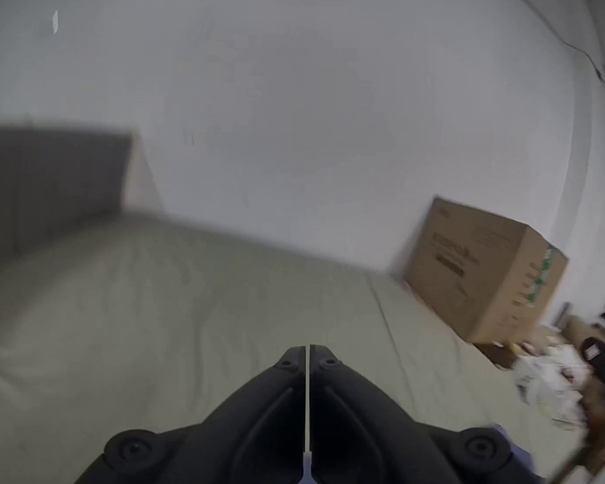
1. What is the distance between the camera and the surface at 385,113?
It's about 40.2in away.
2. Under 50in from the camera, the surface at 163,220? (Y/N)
Y
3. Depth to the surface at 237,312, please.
Close to 21.2in.
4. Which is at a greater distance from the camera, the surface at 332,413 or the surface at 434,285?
The surface at 434,285 is farther.
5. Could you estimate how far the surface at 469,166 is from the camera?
It's 44.9in away.
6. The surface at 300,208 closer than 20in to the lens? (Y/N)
N
